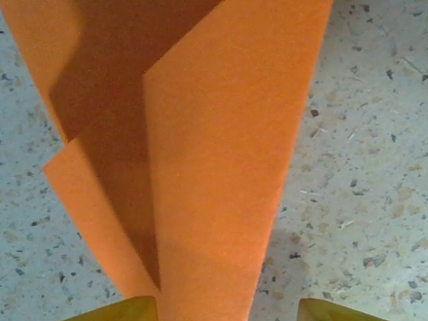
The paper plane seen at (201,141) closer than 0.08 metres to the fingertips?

Yep.

